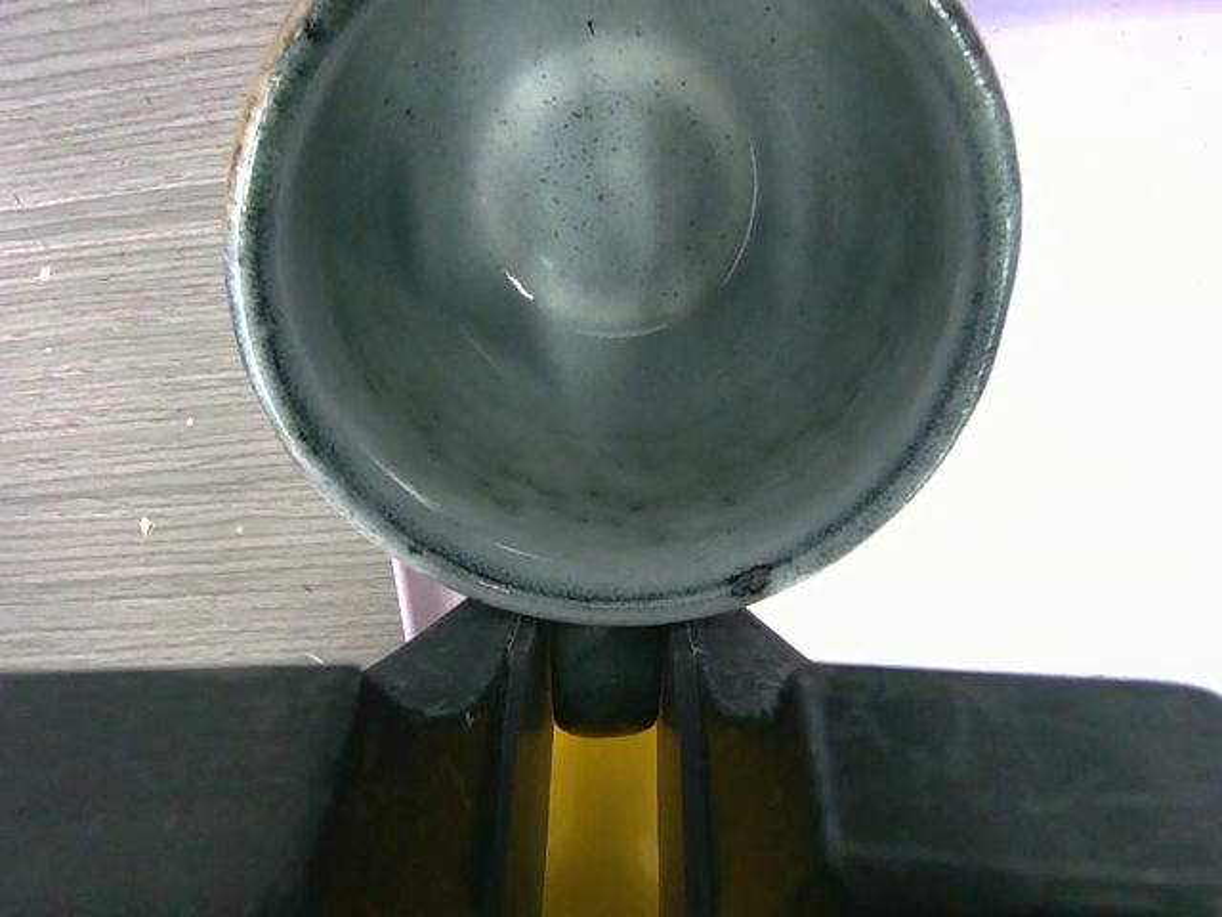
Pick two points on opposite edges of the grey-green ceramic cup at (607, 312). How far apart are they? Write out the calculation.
Actual size ≈ 8.4 cm
Endpoints: (233, 312), (1003, 312)
Apparent size = 1003 − 233 = 770 px
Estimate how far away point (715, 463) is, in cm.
10.4
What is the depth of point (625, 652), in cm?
10.3
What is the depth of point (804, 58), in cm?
9.4
